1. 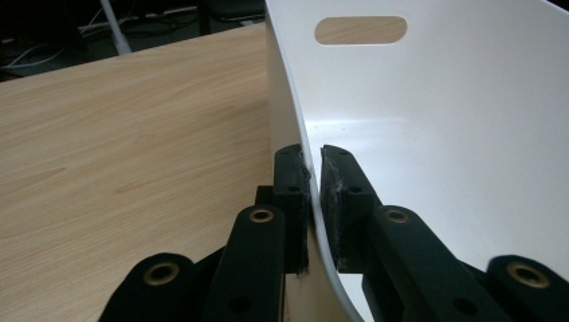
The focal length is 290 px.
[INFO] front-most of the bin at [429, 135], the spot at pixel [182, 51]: bin at [429, 135]
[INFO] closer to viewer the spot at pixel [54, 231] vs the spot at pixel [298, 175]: spot at pixel [298, 175]
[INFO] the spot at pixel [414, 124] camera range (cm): 30
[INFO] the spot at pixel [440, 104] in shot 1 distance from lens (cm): 28
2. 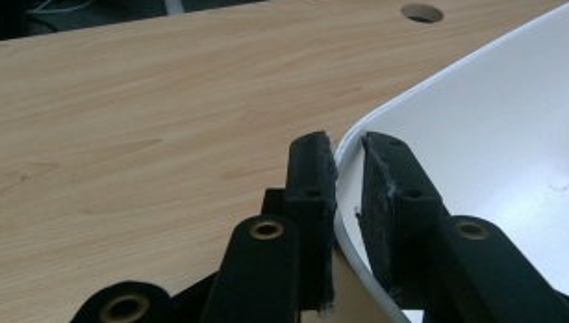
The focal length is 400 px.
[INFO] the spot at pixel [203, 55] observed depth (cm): 40
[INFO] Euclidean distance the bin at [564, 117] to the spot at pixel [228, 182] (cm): 22
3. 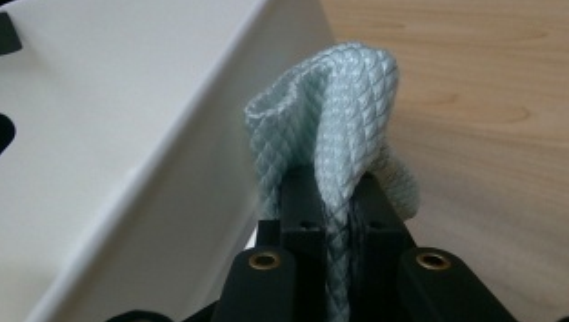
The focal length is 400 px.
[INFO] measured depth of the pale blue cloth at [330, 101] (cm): 10
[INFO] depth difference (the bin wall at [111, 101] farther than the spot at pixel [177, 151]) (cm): 18
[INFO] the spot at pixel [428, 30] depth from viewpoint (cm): 29
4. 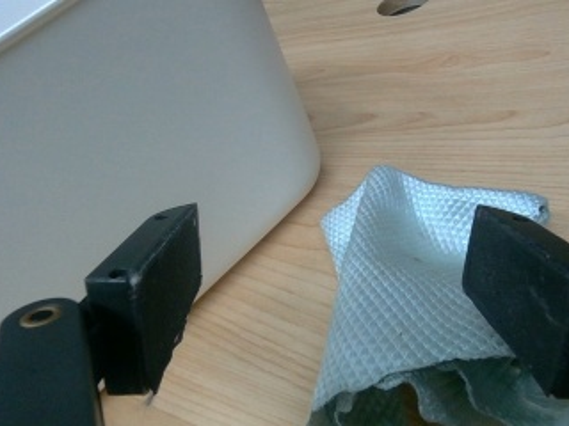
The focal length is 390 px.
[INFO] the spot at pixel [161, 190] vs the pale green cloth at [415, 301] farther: spot at pixel [161, 190]
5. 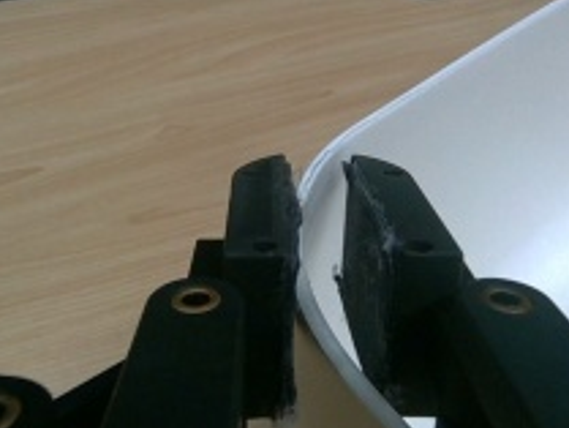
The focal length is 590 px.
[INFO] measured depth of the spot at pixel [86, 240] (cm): 28
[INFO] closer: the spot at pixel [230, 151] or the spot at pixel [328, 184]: spot at pixel [328, 184]
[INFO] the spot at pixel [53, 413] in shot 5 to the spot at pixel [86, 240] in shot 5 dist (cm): 23
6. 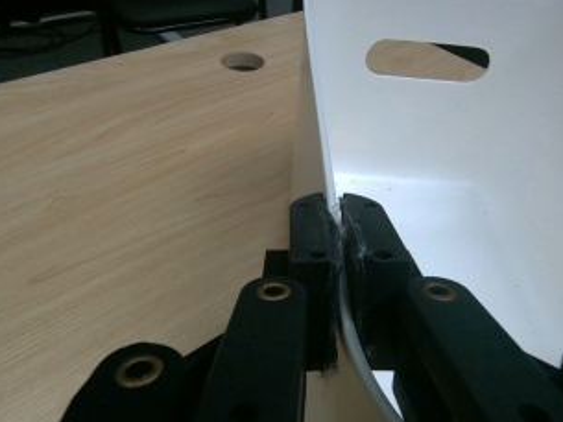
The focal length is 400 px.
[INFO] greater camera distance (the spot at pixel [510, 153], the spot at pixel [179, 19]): spot at pixel [179, 19]
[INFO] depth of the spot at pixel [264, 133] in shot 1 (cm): 31
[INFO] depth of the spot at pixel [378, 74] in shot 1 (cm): 29
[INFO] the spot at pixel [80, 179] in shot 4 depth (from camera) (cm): 15
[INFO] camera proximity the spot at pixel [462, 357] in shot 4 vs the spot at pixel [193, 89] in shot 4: spot at pixel [462, 357] in shot 4
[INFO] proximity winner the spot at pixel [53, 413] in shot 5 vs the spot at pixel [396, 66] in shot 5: spot at pixel [53, 413] in shot 5
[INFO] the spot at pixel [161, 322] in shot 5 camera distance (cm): 7
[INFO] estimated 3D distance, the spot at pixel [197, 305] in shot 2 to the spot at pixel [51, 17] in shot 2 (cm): 202
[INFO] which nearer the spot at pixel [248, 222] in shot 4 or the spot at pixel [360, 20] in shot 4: spot at pixel [248, 222] in shot 4
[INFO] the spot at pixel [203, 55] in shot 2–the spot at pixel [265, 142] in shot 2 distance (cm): 14
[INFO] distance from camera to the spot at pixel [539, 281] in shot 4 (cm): 7
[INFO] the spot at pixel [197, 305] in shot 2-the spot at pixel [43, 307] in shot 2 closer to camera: spot at pixel [197, 305] in shot 2
